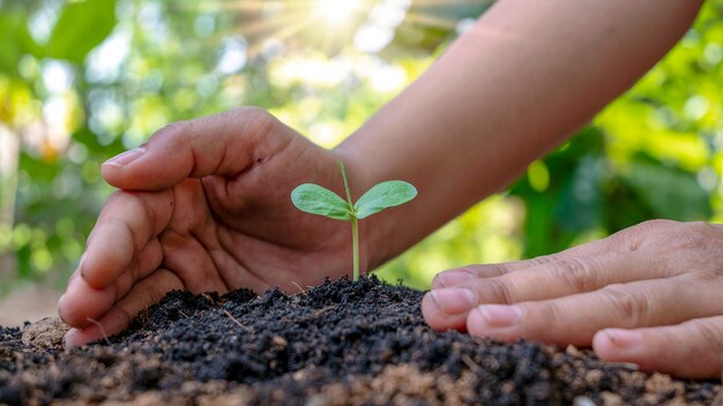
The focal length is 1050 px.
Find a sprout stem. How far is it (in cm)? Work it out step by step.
Location: (352, 225)
Edge pixels: (343, 164), (358, 279)
Size in the image = √((358 - 343)² + (279 - 164)²) = 116 px
Real size ≈ 4.7 cm
Distance = focal length × real size / size in the image = 1050 × 4.7 / 116 = 42.5 cm
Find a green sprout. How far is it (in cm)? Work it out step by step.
Location: (349, 208)
Edge pixels: (293, 204), (416, 195)
Size in the image = √((416 - 293)² + (204 - 195)²) = 123 px
Real size ≈ 4.9 cm
Distance = focal length × real size / size in the image = 1050 × 4.9 / 123 = 41.8 cm
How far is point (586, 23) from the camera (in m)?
0.545
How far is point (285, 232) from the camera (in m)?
0.503
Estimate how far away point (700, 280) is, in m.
0.392
